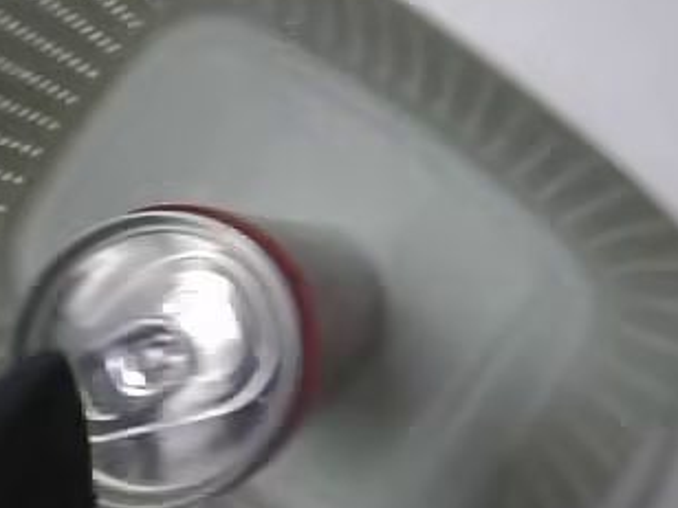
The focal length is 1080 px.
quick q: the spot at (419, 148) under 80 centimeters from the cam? yes
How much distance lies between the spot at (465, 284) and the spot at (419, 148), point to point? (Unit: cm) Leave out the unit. 4.6
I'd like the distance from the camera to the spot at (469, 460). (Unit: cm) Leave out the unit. 33.9
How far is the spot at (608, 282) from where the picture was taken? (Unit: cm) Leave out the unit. 32.9
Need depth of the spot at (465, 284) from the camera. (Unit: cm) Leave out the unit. 34.1
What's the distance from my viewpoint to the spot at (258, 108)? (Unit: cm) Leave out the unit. 35.1
